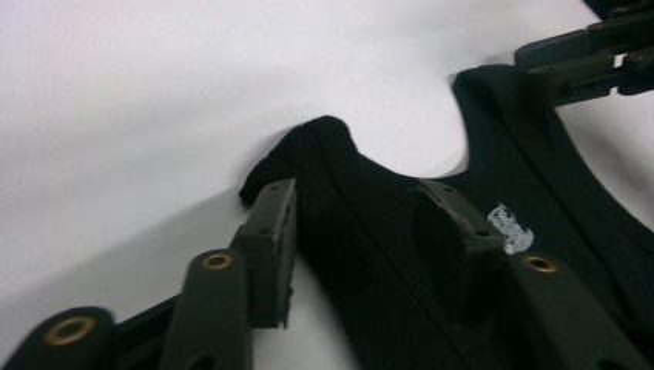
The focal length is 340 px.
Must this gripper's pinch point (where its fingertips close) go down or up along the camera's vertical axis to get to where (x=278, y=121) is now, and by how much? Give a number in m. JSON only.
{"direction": "up", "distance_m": 0.034}

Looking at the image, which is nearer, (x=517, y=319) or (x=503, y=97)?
(x=517, y=319)

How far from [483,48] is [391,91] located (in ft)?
0.386

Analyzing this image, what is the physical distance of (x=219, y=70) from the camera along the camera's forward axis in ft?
0.452

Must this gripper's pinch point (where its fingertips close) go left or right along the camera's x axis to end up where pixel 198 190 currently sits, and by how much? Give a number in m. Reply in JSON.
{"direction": "left", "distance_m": 0.053}

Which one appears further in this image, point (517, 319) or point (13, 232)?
point (13, 232)

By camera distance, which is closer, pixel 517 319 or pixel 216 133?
pixel 517 319

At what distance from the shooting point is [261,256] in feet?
0.223

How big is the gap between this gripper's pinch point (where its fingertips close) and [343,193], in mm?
19

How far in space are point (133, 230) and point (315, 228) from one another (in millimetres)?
56

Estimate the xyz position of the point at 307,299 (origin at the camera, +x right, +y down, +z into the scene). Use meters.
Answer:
(-0.006, 0.038, 0.111)

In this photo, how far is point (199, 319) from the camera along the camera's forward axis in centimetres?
5.1

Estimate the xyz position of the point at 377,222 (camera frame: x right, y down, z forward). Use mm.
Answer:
(20, 15, 133)

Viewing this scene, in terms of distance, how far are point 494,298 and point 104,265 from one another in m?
0.100

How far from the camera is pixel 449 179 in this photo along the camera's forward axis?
162mm

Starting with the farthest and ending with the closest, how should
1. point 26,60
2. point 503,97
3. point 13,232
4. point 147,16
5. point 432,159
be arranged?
point 503,97 > point 432,159 > point 147,16 > point 26,60 > point 13,232

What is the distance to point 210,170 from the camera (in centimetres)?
11.7

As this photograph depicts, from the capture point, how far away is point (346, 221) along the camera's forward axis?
12.7 cm

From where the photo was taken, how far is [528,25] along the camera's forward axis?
0.300 metres

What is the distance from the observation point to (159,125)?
0.117 metres

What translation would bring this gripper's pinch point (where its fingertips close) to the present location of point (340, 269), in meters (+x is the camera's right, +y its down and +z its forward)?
(-0.005, 0.022, 0.004)

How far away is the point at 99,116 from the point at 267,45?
78mm

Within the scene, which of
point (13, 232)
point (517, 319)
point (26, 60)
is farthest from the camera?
point (26, 60)

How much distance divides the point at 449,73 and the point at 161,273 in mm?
194

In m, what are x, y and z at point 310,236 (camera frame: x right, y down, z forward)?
(-0.005, 0.017, 0.111)

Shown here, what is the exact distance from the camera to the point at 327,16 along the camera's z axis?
0.184 metres

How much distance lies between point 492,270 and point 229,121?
103 mm
